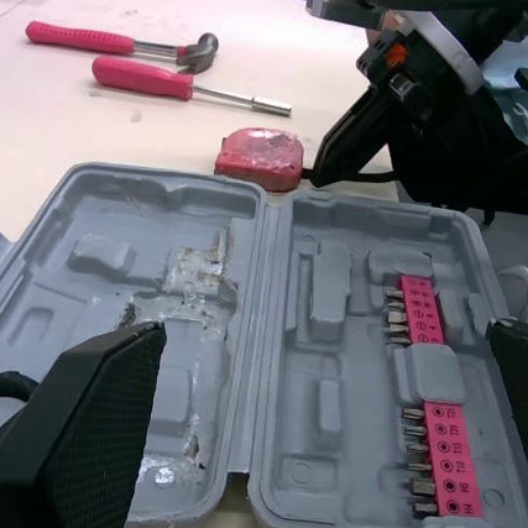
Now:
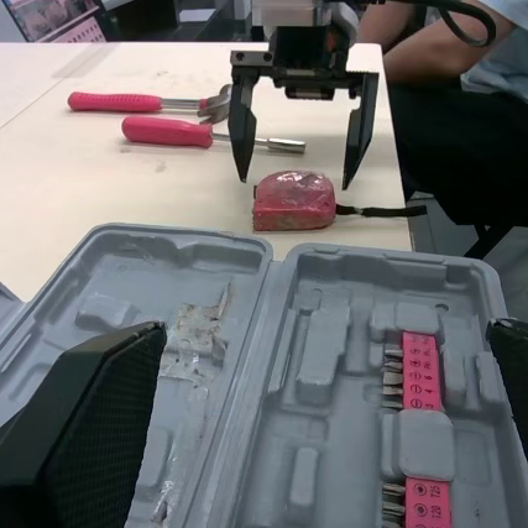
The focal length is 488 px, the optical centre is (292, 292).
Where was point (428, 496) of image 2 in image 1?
[445, 417]
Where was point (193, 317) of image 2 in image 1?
[193, 260]
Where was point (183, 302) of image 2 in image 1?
[180, 245]
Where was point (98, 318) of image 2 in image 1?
[96, 260]
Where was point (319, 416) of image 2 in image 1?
[330, 352]
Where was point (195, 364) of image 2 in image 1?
[202, 306]
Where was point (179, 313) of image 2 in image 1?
[178, 256]
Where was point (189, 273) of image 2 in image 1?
[178, 218]
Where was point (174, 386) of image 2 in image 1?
[183, 327]
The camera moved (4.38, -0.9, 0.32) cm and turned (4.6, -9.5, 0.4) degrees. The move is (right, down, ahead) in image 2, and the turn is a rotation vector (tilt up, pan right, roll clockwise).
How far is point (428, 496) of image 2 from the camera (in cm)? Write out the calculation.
Same point in image 1: (445, 417)
Lens distortion: small
Corrected for the turn = (445, 417) rotated by (-4.6, 9.5, -0.4) degrees = (546, 469)
Parallax in x = 546 - 428 = 118 px
Pixels from centre = 546 - 292 = 254 px
Depth = (focal length * move right - pixels from centre * move ahead) / parallax = (488 * 4.38 - 254 * 0.32) / 118 = (2137.44 - 81.28) / 118 = 2056.16 / 118 = 17.4 cm
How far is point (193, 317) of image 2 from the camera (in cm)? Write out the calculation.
Same point in image 1: (193, 260)
Lens distortion: small
Corrected for the turn = (193, 260) rotated by (-4.6, 9.5, -0.4) degrees = (275, 300)
Parallax in x = 275 - 193 = 82 px
Pixels from centre = 275 - 292 = -17 px
Depth = (focal length * move right - pixels from centre * move ahead) / parallax = (488 * 4.38 - (-17) * 0.32) / 82 = (2137.44 - (-5.44)) / 82 = 2142.88 / 82 = 26.1 cm
